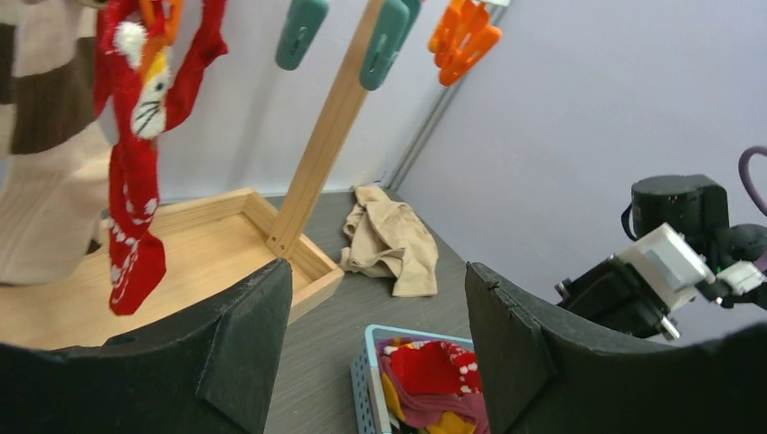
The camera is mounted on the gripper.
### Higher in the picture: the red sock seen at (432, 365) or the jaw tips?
In the picture, the jaw tips appear higher than the red sock seen at (432, 365).

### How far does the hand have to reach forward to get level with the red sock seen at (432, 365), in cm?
8 cm or so.

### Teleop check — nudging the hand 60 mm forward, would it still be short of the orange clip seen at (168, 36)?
yes

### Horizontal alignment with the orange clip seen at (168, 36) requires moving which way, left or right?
Looks like left.

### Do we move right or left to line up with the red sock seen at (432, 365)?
Should be right.

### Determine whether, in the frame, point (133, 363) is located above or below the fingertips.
Point (133, 363) appears below the fingertips in the frame.

